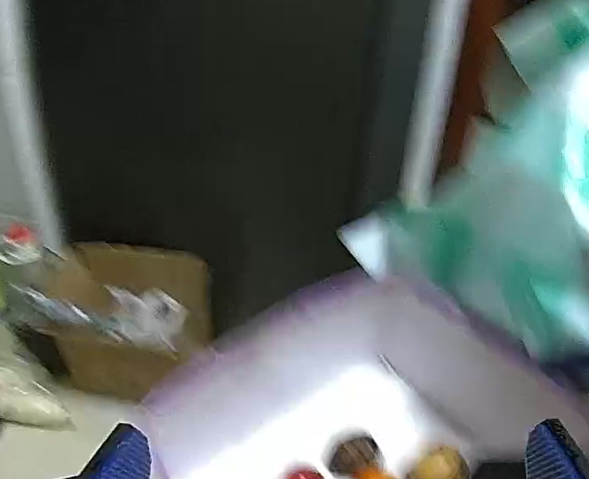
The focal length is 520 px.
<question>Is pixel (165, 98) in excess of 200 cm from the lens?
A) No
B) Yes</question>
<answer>A)</answer>
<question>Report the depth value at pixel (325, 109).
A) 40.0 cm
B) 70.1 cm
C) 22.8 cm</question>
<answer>B)</answer>
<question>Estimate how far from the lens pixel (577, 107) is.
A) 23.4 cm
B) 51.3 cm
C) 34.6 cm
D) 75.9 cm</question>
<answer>C)</answer>
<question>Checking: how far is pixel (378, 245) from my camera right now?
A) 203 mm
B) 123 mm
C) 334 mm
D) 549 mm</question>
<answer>D)</answer>
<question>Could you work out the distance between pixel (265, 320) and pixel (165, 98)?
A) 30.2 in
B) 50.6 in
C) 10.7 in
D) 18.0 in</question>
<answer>D)</answer>
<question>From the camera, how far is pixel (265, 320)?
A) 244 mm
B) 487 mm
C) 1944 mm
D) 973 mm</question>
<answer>D)</answer>
